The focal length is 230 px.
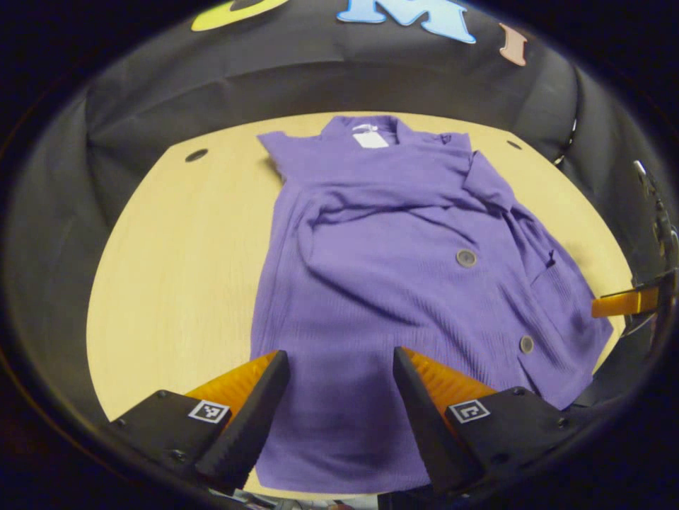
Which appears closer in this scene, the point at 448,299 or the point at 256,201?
the point at 448,299

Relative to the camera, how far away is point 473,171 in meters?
0.268

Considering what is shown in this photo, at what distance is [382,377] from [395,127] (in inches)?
19.91

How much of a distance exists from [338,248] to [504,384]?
229 mm

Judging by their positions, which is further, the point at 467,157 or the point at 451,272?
the point at 467,157

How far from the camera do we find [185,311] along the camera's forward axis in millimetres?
191

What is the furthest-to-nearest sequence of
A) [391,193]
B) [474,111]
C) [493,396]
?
[474,111] → [391,193] → [493,396]

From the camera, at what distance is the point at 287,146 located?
299mm

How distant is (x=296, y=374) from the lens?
0.154 meters

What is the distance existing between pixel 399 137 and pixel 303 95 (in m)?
0.342

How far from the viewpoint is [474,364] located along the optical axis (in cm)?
14.9

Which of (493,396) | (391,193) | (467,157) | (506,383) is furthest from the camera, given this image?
(467,157)

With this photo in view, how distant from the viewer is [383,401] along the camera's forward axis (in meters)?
0.139

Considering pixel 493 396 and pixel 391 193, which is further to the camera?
pixel 391 193

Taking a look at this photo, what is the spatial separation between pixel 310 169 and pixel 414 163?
16.0 cm

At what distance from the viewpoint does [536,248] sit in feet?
0.710

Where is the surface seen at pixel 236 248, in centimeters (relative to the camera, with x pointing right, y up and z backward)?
(-11.8, 0.9, -24.1)

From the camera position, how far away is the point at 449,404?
0.068 m

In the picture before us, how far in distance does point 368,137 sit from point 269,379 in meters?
0.461

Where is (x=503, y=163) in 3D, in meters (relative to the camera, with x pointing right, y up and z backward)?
(0.410, 0.264, -0.410)

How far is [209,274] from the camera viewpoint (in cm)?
21.9

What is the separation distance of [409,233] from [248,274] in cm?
17.9

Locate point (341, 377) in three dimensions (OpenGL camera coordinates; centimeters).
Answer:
(0.2, -10.9, -15.2)
